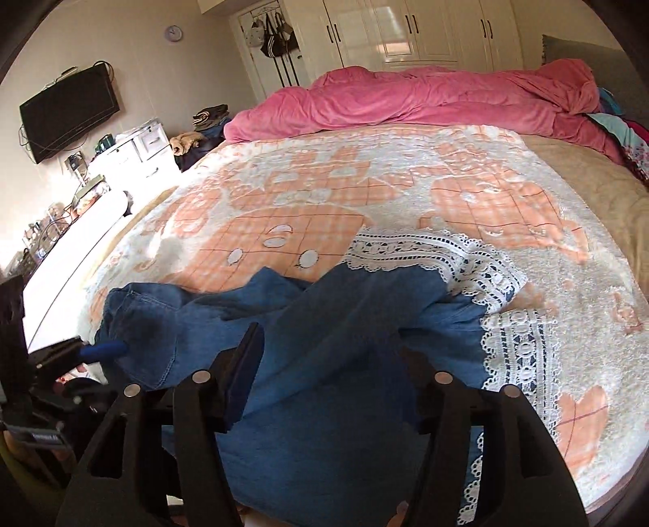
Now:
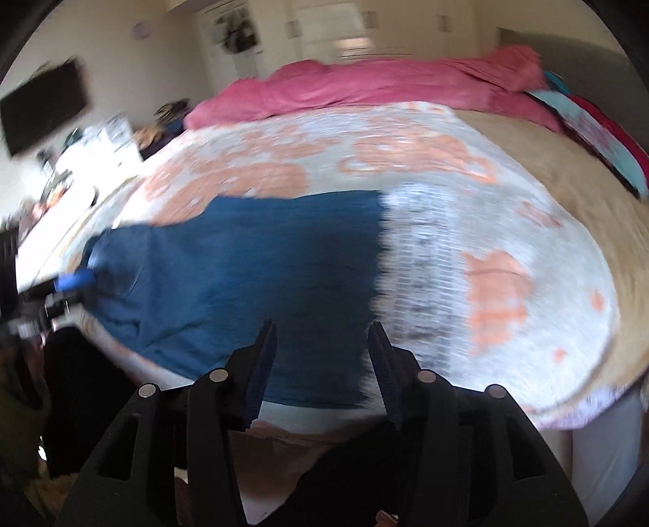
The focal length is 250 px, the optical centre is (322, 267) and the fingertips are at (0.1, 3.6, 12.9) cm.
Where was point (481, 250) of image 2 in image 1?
[581, 391]
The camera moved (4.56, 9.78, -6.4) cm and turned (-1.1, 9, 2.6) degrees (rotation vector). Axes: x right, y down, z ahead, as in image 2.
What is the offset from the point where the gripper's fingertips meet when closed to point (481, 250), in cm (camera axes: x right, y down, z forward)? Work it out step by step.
Match in image 1: (581, 391)
Lens distortion: too large to triangulate
Depth ~ 18.8 cm
Right of the camera ~ 14.1 cm
Down from the camera ~ -1.5 cm
Offset = (right, down, depth) - fingertips = (14.1, -1.5, 18.8) - (0.1, 3.6, 12.9) = (14.0, -5.1, 5.9) cm
Would closing now pinch that exact spot? no
